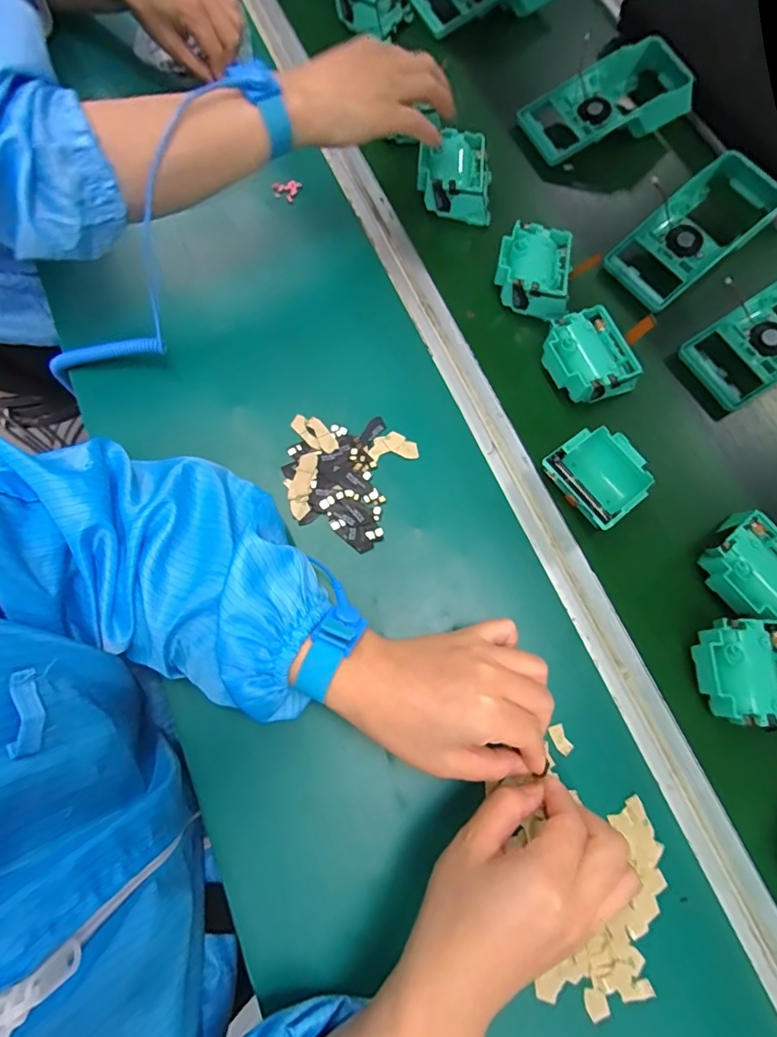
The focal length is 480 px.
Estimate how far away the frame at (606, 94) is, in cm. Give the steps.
Endpoints: (535, 149), (684, 64)
Actual size ~ 19.5 cm
Size in the image = sqrt((684 - 535)**2 + (149 - 64)**2) = 172 px
Distance = focal length * actual size / size in the image = 480 * 19.5 / 172 = 54.4 cm
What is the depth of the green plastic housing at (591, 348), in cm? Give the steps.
Endpoints: (565, 315), (614, 397)
Actual size ~ 8.7 cm
Size in the image = sqrt((614 - 565)**2 + (397 - 315)**2) = 96 px
Distance = focal length * actual size / size in the image = 480 * 8.7 / 96 = 43.5 cm
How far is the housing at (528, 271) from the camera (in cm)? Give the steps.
Endpoints: (533, 223), (533, 318)
Actual size ~ 9.1 cm
Size in the image = 318 - 223 = 95 px
Distance = focal length * actual size / size in the image = 480 * 9.1 / 95 = 46.0 cm
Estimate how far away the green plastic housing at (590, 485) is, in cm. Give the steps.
Endpoints: (570, 439), (631, 511)
Actual size ~ 7.9 cm
Size in the image = sqrt((631 - 570)**2 + (511 - 439)**2) = 94 px
Distance = focal length * actual size / size in the image = 480 * 7.9 / 94 = 40.3 cm
